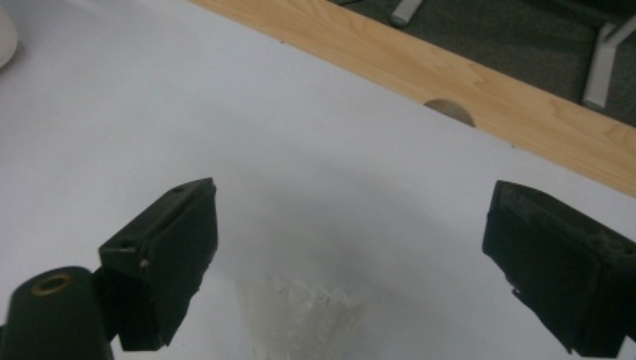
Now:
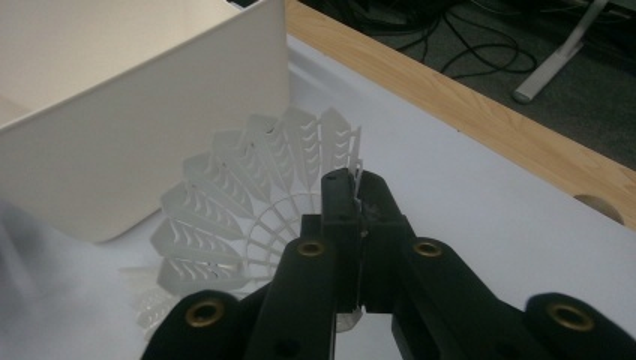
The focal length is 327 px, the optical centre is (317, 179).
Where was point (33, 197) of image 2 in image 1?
out of view
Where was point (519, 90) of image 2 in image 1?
[396, 13]
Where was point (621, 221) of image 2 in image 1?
[472, 123]
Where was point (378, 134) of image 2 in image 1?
[173, 60]
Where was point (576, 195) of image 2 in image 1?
[427, 102]
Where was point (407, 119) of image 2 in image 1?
[213, 35]
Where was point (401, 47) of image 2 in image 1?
out of view
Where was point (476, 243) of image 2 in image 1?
[308, 183]
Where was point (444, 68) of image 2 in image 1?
out of view
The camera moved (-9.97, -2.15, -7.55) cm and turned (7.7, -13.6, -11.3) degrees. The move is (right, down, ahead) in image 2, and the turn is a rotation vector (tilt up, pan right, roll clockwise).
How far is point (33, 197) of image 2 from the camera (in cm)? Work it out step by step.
Match in image 1: out of view, so can't triangulate
Depth by eye ≈ 20.8 cm
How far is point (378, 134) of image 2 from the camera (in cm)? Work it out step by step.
Match in image 1: (173, 60)
Lens distortion: small
With the camera's turn undone = (173, 60) rotated by (-7.7, 13.6, 11.3) degrees = (281, 98)
Parallax in x = 281 − 378 = -97 px
Pixels from centre = 281 − 317 = -36 px
Depth = (focal length × move right − pixels from centre × move ahead) / parallax = (327 × (-9.97) − (-36) × (-7.55)) / (-97) = (-3260.19 − 271.8) / (-97) = -3531.99 / (-97) = 36.4 cm
